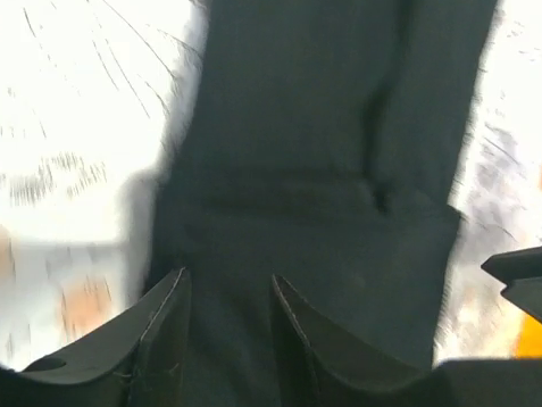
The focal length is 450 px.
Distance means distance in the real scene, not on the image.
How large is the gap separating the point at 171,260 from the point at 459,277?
0.917 ft

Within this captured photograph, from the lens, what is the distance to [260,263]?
21.0 cm

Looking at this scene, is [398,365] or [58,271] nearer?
[398,365]

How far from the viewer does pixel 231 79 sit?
0.593 ft

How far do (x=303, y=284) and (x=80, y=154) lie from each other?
0.13m

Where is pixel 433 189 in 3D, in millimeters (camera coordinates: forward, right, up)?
(308, 108, 9)

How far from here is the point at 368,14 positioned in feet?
0.75

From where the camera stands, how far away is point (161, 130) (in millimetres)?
164

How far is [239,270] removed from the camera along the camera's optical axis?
0.658ft

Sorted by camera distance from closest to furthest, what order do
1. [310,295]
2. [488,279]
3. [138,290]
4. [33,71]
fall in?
[33,71] → [138,290] → [310,295] → [488,279]

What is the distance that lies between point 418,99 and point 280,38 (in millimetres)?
117

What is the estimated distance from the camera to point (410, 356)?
334 millimetres

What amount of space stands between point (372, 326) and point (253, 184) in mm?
145

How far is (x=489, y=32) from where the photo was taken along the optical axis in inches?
12.80

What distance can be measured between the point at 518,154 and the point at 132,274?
14.42 inches

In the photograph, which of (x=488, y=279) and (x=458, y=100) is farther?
(x=488, y=279)

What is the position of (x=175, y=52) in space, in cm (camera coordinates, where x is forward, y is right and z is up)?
(16.2, -3.5, 5.5)

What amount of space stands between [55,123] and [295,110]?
0.353 ft

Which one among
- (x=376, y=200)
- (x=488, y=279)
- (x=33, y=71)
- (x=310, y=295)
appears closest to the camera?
(x=33, y=71)

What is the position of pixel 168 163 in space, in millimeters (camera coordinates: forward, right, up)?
(168, -39, 15)

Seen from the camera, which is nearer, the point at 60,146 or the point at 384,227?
the point at 60,146

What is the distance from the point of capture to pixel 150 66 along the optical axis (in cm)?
15.7

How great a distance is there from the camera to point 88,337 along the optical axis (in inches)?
3.39
